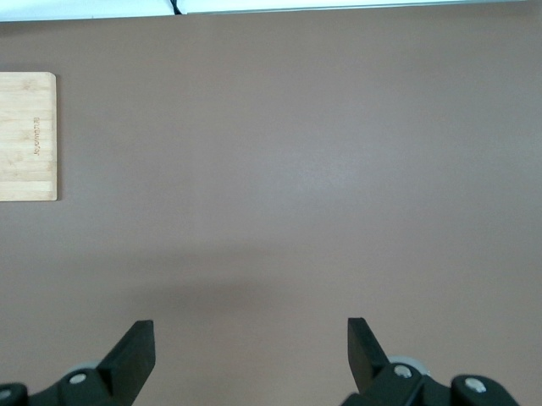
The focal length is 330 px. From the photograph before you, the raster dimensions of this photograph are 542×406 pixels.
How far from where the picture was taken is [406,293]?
619mm

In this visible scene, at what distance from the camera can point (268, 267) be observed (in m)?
0.620

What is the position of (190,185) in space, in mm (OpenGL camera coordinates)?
(-155, 35, -620)

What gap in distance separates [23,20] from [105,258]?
478 mm

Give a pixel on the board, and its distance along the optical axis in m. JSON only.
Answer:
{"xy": [27, 136], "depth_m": 0.599}

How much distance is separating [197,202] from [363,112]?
1.173ft

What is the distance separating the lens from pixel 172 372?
62.0 cm

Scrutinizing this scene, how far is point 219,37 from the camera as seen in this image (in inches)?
24.38

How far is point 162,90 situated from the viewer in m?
0.619

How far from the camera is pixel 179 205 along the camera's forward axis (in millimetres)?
620

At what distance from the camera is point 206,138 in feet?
2.032

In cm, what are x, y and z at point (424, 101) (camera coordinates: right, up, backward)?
(28.8, 19.5, -61.8)

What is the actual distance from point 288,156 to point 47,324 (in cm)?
56.0

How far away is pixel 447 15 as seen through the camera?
0.618 m

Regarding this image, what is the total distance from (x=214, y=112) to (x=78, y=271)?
39.9 cm
